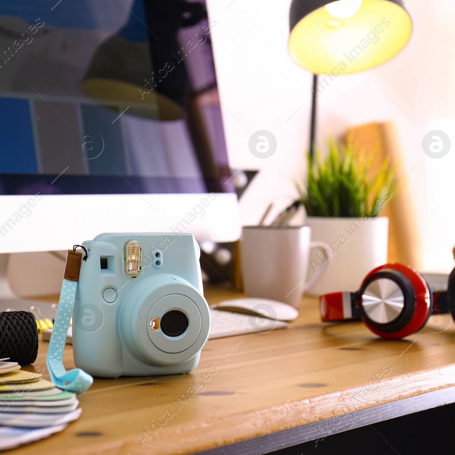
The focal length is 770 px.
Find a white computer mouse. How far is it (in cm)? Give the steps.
Pixel: (259, 308)
Edges: (211, 305), (298, 312)
Size in the image = sqrt((298 - 211)^2 + (312 - 305)^2) = 87 px
Physical size ≈ 10.1 cm
Distance = focal length * physical size / size in the image = 770 * 10.1 / 87 = 89.4 cm
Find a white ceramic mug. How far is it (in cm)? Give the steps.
Pixel: (279, 262)
Edges: (242, 260), (331, 263)
Size in the image = sqrt((331 - 242)^2 + (263 - 260)^2) = 89 px
Physical size ≈ 11.4 cm
Distance = focal length * physical size / size in the image = 770 * 11.4 / 89 = 98.6 cm
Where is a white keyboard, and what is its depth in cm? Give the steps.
Pixel: (219, 326)
Edges: (41, 334), (285, 324)
Size in the image = sqrt((285 - 41)^2 + (334 - 324)^2) = 244 px
Physical size ≈ 26.1 cm
Distance = focal length * physical size / size in the image = 770 * 26.1 / 244 = 82.4 cm
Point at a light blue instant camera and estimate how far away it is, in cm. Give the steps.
Pixel: (140, 305)
Edges: (120, 375), (159, 233)
Size in the image = sqrt((159 - 120)^2 + (375 - 233)^2) = 147 px
Physical size ≈ 12.1 cm
Distance = focal length * physical size / size in the image = 770 * 12.1 / 147 = 63.4 cm
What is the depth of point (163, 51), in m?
0.98
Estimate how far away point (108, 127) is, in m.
0.91
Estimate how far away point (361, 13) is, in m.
1.06
